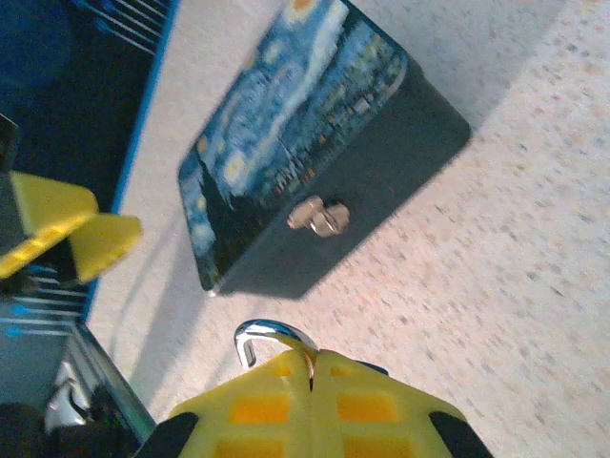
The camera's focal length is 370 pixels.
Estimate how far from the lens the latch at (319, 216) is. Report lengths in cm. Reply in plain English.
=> Roughly 20.3 cm.
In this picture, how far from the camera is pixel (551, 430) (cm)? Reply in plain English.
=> Pixel (551, 430) sits about 15.5 cm away.
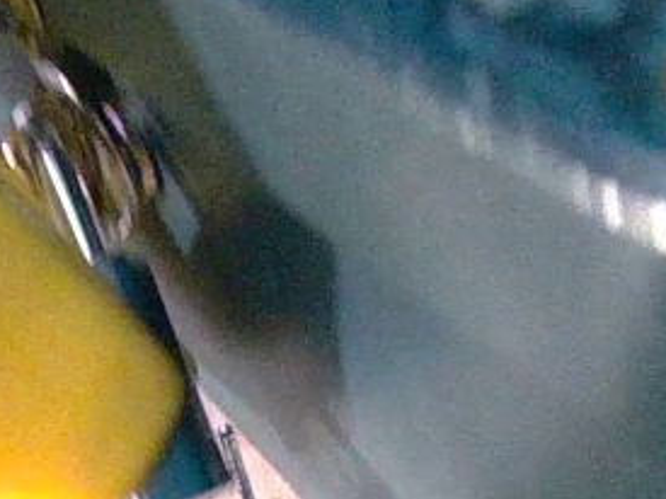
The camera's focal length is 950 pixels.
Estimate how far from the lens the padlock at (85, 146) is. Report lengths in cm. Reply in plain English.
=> Roughly 8.8 cm.
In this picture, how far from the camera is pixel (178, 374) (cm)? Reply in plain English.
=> Pixel (178, 374) sits about 8.4 cm away.
